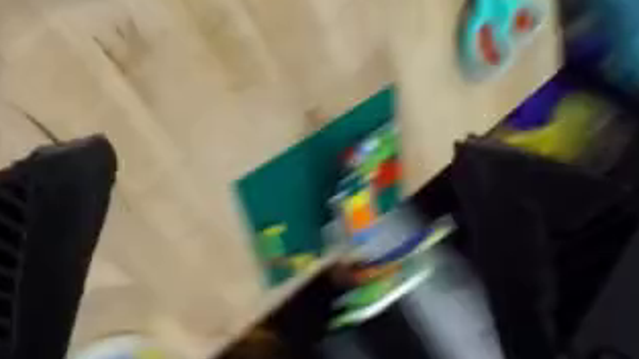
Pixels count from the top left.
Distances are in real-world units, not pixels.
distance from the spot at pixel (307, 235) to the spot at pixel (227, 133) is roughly 17.6 cm
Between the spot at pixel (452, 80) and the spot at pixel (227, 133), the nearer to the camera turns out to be the spot at pixel (227, 133).
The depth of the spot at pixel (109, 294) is 58.2 cm.
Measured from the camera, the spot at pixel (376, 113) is 64.5 cm away.
